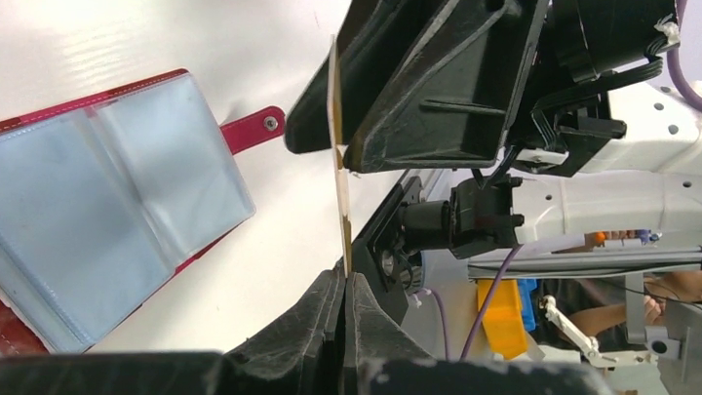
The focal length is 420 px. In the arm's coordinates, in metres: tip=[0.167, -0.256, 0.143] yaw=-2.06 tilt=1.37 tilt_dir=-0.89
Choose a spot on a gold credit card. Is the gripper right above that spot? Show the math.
Gold credit card: at (334, 99)
Going straight down, the gripper lands at: (124, 292)
Offset right in the image ≈ -0.015 m (measured in the arm's xy plane; from this camera angle, the point appears right of the landing spot)
Offset up in the image ≈ 0.061 m
Image right, in the arm's axes = (cos(yaw), sin(yaw)) = (cos(-2.06), sin(-2.06)) = (-0.470, -0.883)
Image up, in the arm's axes = (-sin(yaw), cos(yaw)) = (0.883, -0.470)
Move = offset right * image right + offset up * image up = -0.015 * (-0.470, -0.883) + 0.061 * (0.883, -0.470) = (0.061, -0.015) m
New position = tip + move = (0.167, -0.256) + (0.061, -0.015) = (0.228, -0.271) m
Distance to move = sqrt(0.061^2 + (-0.015)^2) = 0.063 m
Lined up (within 0.02 m)? 0.063 >= 0.02, so no
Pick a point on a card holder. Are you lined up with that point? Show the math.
Card holder: at (91, 195)
Going straight down, the gripper lands at: (124, 292)
Offset right in the image ≈ -0.023 m
Offset up in the image ≈ 0.044 m
Image right, in the arm's axes = (cos(yaw), sin(yaw)) = (cos(-2.06), sin(-2.06)) = (-0.470, -0.883)
Image up, in the arm's axes = (-sin(yaw), cos(yaw)) = (0.883, -0.470)
Move = offset right * image right + offset up * image up = -0.023 * (-0.470, -0.883) + 0.044 * (0.883, -0.470) = (0.050, 0.000) m
New position = tip + move = (0.167, -0.256) + (0.050, 0.000) = (0.217, -0.256) m
Distance to move = sqrt(0.050^2 + 0.000^2) = 0.050 m
Lined up (within 0.02 m)? 0.050 >= 0.02, so no
